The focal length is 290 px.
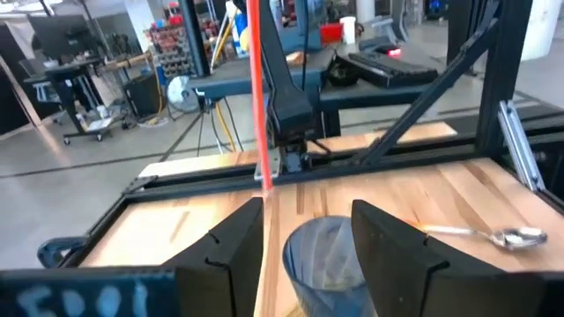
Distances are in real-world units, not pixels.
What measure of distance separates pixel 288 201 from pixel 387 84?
0.46m

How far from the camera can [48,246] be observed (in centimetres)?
46.5

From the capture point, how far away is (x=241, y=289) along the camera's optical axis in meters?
0.07

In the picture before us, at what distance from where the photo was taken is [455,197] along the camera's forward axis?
45.0 centimetres

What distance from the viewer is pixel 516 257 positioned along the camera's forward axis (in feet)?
1.11

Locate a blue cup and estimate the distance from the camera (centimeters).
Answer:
[322, 263], 28.9 centimeters

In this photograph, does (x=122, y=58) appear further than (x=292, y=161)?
Yes

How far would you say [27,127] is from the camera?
177.27 inches

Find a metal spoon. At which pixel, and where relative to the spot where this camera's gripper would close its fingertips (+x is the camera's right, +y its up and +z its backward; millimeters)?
(518, 238), offset (278, -76, -238)

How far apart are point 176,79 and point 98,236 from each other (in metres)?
3.35

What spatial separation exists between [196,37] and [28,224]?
237.2cm

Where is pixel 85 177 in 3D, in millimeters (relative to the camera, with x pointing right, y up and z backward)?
(-1988, -163, -2818)

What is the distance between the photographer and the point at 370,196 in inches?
19.26

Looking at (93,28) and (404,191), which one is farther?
(93,28)

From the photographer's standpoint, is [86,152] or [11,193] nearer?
[11,193]

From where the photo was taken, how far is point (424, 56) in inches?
34.83

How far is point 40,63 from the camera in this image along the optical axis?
3547 millimetres

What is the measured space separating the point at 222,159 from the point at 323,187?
0.28 meters

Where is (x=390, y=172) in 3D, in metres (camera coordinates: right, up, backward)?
(0.202, -0.021, -0.542)

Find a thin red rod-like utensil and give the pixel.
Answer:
(256,88)
